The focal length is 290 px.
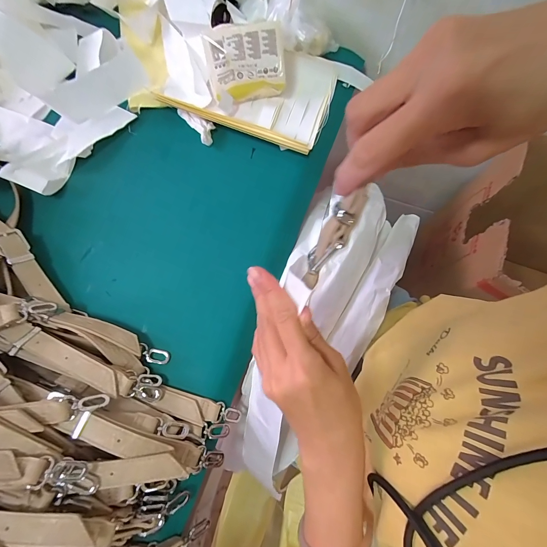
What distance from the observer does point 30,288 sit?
1.238 feet

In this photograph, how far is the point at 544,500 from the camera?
0.145 meters

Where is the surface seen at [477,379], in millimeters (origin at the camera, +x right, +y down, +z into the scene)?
(146, 75, 205)

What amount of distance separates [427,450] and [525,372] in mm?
83

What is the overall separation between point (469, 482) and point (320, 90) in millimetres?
564

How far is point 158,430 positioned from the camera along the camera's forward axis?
32.0cm

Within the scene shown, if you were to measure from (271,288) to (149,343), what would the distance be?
0.250 meters

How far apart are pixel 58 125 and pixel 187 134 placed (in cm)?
21.8

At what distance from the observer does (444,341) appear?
0.250 m

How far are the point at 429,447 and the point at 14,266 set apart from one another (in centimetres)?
50.1

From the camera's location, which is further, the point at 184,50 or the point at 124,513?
the point at 184,50

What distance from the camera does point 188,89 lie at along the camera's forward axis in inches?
19.20

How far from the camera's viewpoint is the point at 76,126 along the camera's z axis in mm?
488

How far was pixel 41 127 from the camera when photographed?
0.487m

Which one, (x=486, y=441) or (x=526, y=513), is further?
(x=486, y=441)

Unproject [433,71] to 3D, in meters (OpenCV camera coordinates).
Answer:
(0.070, -0.088, 0.125)

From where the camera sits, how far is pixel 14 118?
490mm

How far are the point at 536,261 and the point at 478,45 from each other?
1065 millimetres

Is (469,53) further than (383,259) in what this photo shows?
No

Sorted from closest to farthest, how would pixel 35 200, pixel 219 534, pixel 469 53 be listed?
pixel 469 53, pixel 35 200, pixel 219 534

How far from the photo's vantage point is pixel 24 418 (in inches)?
11.03

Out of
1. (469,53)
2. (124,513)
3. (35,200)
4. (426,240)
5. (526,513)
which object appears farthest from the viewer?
(426,240)

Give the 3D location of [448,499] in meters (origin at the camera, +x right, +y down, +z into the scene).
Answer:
(0.108, 0.139, 0.178)
